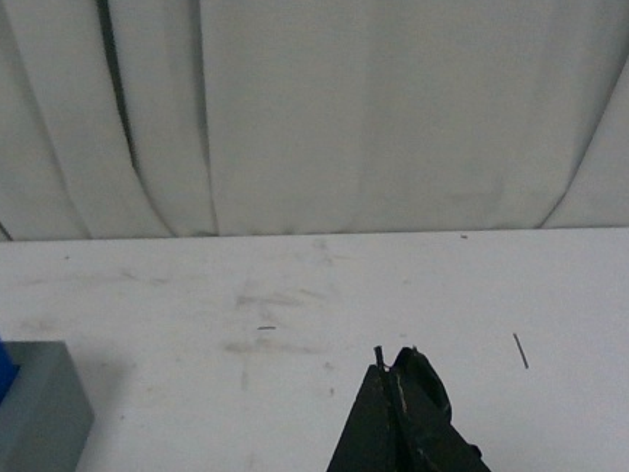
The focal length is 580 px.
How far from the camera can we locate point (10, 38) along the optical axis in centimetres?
43.8

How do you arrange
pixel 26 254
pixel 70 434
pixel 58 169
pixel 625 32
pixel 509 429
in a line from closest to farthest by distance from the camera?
1. pixel 70 434
2. pixel 509 429
3. pixel 625 32
4. pixel 58 169
5. pixel 26 254

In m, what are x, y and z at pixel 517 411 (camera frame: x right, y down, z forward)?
(0.150, 0.130, 0.423)

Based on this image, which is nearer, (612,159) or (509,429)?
(509,429)

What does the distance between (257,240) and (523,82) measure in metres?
0.29

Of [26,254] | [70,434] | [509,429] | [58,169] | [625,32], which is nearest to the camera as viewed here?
[70,434]

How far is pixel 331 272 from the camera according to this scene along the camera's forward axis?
55.1 cm

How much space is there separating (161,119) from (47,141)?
10.5 centimetres

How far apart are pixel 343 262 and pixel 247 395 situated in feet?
0.58

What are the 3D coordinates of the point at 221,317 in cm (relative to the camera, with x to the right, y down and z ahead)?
(-8.1, 7.1, 50.3)

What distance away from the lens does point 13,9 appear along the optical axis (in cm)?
41.5

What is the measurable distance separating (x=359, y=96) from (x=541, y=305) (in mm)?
244

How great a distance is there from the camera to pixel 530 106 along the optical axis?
19.48 inches

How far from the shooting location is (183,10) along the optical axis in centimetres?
42.7

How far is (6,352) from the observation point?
338 millimetres

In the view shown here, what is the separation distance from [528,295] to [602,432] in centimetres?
14.5

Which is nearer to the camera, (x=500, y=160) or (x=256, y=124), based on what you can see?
(x=256, y=124)

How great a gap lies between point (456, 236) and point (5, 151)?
43.3 centimetres

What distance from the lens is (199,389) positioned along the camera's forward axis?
439mm

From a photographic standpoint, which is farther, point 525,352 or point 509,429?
point 525,352

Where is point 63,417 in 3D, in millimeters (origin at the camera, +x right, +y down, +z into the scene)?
(-161, 117, 367)

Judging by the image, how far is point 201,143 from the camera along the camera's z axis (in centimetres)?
50.7

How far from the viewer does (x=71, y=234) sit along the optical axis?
0.58m
